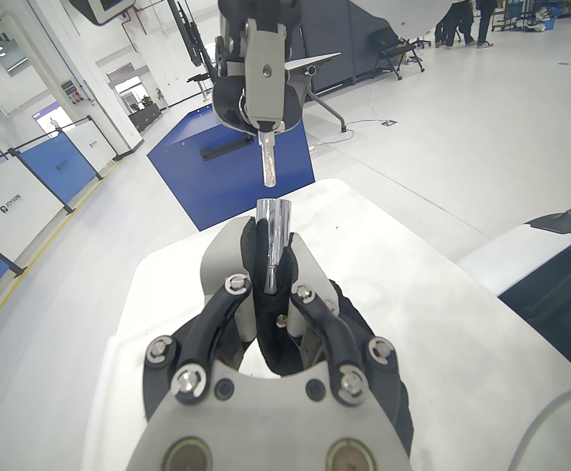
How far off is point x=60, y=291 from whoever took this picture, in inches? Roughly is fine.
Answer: About 69 inches
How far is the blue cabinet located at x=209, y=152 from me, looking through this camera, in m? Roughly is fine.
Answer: About 0.53 meters
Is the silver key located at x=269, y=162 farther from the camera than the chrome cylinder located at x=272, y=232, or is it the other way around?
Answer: The silver key
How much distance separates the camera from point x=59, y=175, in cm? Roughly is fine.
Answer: About 347 centimeters
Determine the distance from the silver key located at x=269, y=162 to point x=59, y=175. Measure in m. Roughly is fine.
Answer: About 5.10 meters
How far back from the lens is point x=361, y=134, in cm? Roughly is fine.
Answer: About 227 centimeters
